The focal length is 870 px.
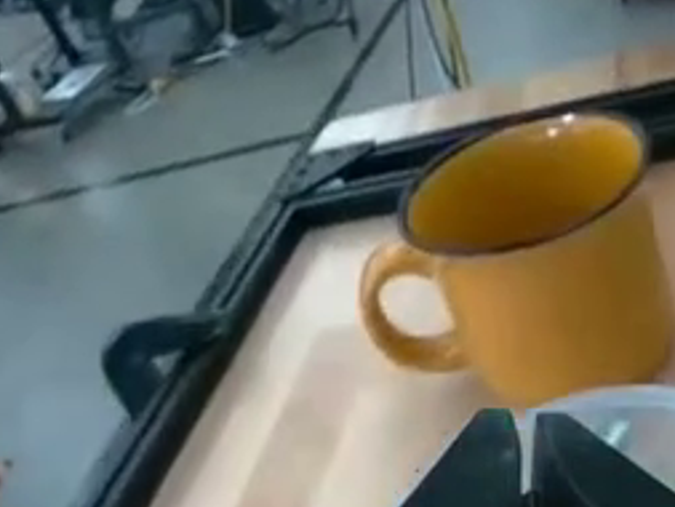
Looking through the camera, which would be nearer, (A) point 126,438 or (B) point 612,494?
(B) point 612,494

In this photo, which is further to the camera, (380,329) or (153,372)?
(153,372)

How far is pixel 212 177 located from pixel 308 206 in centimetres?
274.9

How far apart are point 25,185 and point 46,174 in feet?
0.332

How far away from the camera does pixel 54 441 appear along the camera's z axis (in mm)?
2237

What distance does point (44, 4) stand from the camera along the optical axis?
4294 millimetres

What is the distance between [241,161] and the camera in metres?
3.325

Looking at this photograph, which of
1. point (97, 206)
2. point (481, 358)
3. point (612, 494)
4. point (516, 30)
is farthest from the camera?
point (97, 206)

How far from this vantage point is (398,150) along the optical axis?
62.0cm

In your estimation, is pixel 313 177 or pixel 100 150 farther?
pixel 100 150

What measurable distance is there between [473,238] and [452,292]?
0.057m

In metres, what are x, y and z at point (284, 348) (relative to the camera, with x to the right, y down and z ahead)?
(-0.029, 0.055, 0.502)

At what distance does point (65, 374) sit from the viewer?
98.70 inches

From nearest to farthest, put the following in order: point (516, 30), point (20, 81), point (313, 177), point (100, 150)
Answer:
point (313, 177) → point (516, 30) → point (100, 150) → point (20, 81)

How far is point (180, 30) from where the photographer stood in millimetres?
4390

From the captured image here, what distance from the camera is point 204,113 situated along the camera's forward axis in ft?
12.983

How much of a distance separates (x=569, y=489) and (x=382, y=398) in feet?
1.155

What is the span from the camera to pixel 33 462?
2.205 metres

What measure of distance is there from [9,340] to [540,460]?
115.84 inches

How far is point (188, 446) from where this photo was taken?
462 mm

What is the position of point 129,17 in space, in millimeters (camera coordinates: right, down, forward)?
(-987, -1139, 4413)

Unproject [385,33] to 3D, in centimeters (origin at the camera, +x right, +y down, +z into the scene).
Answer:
(22.1, -94.6, 379.1)

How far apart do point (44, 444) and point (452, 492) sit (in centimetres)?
234.4
